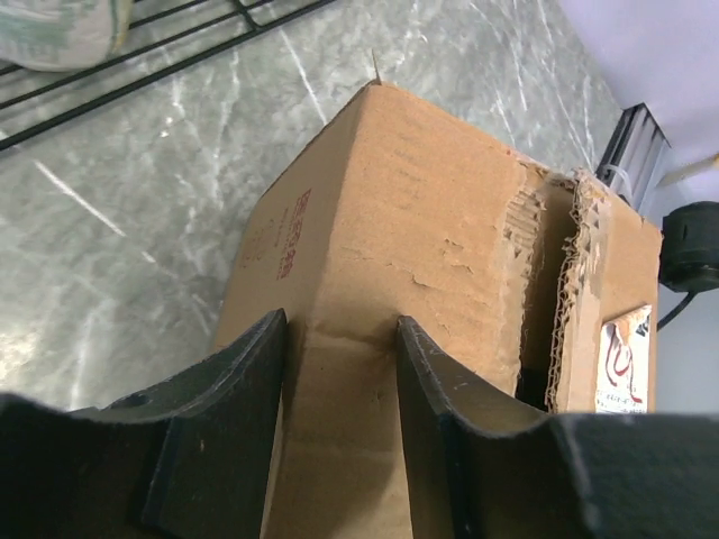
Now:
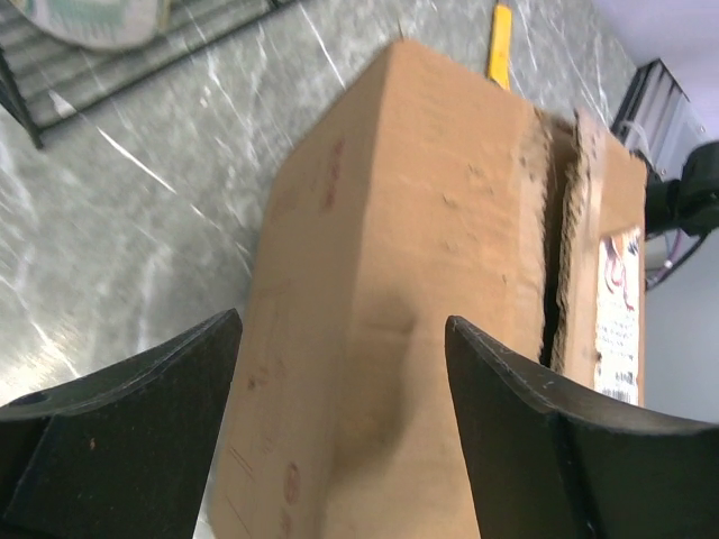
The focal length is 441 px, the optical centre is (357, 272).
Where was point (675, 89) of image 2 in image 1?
[658, 134]
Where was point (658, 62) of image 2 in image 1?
[643, 106]
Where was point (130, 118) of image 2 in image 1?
[76, 149]
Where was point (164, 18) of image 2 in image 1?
[121, 36]
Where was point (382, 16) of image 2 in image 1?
[369, 45]
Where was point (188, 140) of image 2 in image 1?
[143, 176]
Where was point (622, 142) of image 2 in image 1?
[607, 186]
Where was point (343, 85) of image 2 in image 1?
[323, 121]
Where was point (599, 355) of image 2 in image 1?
hidden
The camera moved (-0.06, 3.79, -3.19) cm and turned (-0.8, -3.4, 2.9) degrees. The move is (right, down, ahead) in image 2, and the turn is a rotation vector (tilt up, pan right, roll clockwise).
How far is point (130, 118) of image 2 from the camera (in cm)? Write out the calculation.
Same point in image 1: (76, 149)
Lens distortion: small
Corrected for the turn = (76, 149) rotated by (0.8, 3.4, -2.9) degrees = (105, 160)
Parallax in y = 160 - 118 = 42 px
Pixels from centre = 160 - 272 = -112 px
Depth = (focal length · move down - pixels from centre · move ahead) / parallax = (441 · 3.79 - (-112) · (-3.19)) / 42 = (1671.39 - 357.28) / 42 = 1314.11 / 42 = 31.3 cm
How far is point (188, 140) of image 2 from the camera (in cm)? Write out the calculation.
Same point in image 1: (143, 176)
Lens distortion: small
Corrected for the turn = (143, 176) rotated by (0.8, 3.4, -2.9) degrees = (169, 182)
Parallax in y = 182 - 140 = 42 px
Pixels from centre = 182 - 272 = -90 px
Depth = (focal length · move down - pixels from centre · move ahead) / parallax = (441 · 3.79 - (-90) · (-3.19)) / 42 = (1671.39 - 287.1) / 42 = 1384.29 / 42 = 33.0 cm
